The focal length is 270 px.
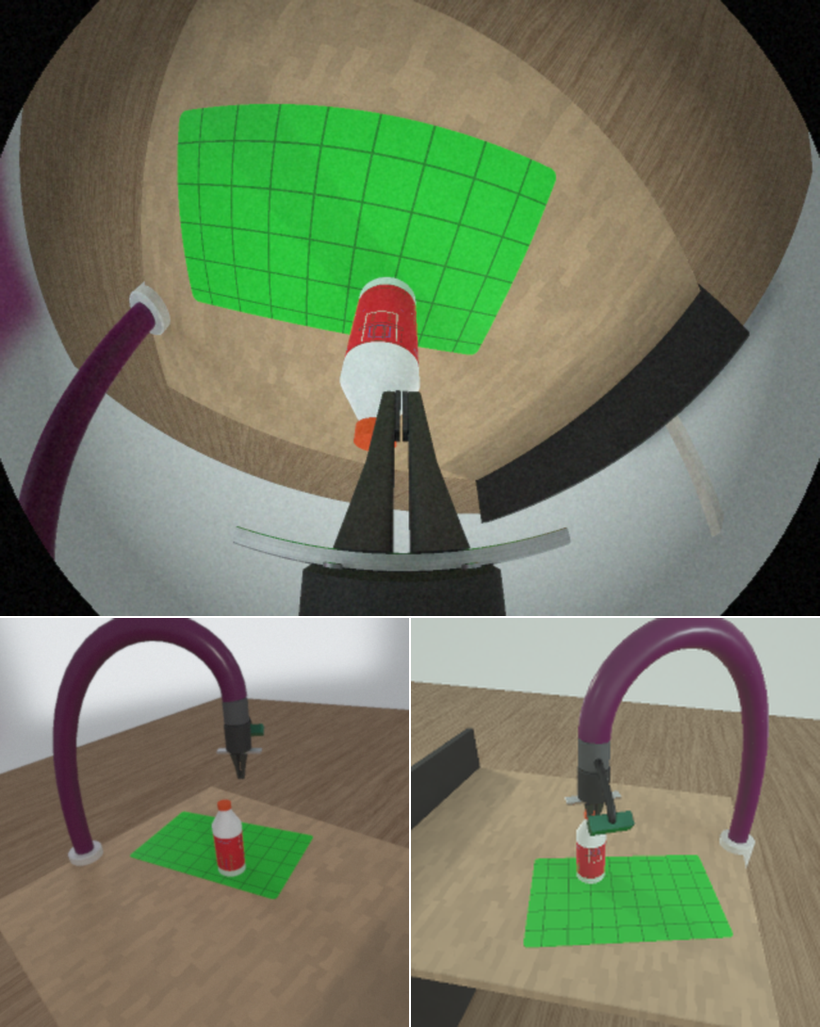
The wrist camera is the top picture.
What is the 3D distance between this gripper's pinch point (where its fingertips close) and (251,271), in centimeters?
27.0

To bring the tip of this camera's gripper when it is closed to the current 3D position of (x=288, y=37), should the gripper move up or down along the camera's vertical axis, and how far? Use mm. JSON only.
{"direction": "up", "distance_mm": 287}

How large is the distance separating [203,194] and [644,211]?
53.3 centimetres

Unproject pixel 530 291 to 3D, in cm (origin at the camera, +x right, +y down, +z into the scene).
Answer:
(14.8, -2.0, 31.0)

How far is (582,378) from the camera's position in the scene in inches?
16.46

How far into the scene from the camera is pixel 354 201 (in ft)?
0.808

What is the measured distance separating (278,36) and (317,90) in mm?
81

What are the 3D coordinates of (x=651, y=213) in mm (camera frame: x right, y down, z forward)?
(315, -123, 240)

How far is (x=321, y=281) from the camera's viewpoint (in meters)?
0.297

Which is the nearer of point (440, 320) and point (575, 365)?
point (440, 320)

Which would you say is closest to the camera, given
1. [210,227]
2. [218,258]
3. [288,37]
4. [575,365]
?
[288,37]

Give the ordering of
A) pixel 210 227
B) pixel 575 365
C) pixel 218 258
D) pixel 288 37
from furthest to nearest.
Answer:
pixel 575 365
pixel 218 258
pixel 210 227
pixel 288 37

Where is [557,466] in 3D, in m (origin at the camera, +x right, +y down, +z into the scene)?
(0.339, 0.362, 0.484)

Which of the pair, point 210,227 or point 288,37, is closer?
point 288,37

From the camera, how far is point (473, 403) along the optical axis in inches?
17.25

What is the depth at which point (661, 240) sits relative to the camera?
0.260 metres

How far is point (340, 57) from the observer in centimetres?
16.3

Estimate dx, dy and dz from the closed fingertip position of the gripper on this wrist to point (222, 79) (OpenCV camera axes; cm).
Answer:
(-18.6, -26.8, 4.8)

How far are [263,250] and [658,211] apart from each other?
0.502 meters

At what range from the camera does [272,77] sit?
167 mm

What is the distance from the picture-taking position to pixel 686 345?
0.317 meters

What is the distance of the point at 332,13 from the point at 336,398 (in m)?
0.512

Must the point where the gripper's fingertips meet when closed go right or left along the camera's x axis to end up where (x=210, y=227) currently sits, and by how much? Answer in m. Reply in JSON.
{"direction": "left", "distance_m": 0.231}

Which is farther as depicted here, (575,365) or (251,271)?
(575,365)

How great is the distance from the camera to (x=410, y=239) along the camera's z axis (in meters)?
0.270

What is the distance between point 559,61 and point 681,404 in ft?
4.156

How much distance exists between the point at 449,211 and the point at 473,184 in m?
0.035
